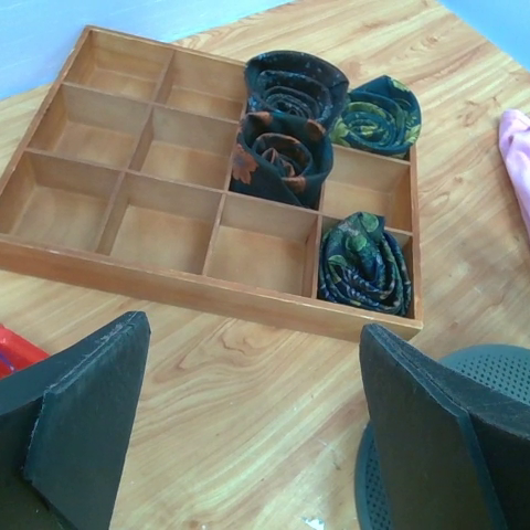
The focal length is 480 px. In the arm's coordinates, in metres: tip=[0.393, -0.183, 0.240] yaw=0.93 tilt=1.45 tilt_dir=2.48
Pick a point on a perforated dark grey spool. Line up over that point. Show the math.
Perforated dark grey spool: at (515, 370)
Spot straight below the gripper: (212, 466)
Gap right in the picture ≈ 0.209 m
Gap up in the picture ≈ 0.062 m
Picture right, in the arm's axes = (cos(yaw), sin(yaw)) = (cos(0.93), sin(0.93)) = (0.598, 0.802)
Picture up, in the arm's axes = (-sin(yaw), cos(yaw)) = (-0.802, 0.598)
Move = gap right × picture right + gap up × picture up = 0.209 × (0.598, 0.802) + 0.062 × (-0.802, 0.598) = (0.075, 0.205) m
Goal = tip + move = (0.393, -0.183) + (0.075, 0.205) = (0.468, 0.022) m
Distance to move = √(0.075² + 0.205²) = 0.218 m
Lined up before moving (within 0.02 m)? 0.218 ≥ 0.02, so no
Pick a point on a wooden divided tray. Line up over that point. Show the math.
Wooden divided tray: at (115, 215)
Spot straight below the gripper: (212, 466)
Gap right in the picture ≈ -0.096 m
Gap up in the picture ≈ 0.183 m
Picture right, in the arm's axes = (cos(yaw), sin(yaw)) = (cos(0.93), sin(0.93)) = (0.598, 0.802)
Picture up, in the arm's axes = (-sin(yaw), cos(yaw)) = (-0.802, 0.598)
Move = gap right × picture right + gap up × picture up = -0.096 × (0.598, 0.802) + 0.183 × (-0.802, 0.598) = (-0.204, 0.032) m
Goal = tip + move = (0.393, -0.183) + (-0.204, 0.032) = (0.189, -0.151) m
Distance to move = √((-0.204)² + 0.032²) = 0.206 m
Lined up before moving (within 0.02 m)? 0.206 ≥ 0.02, so no
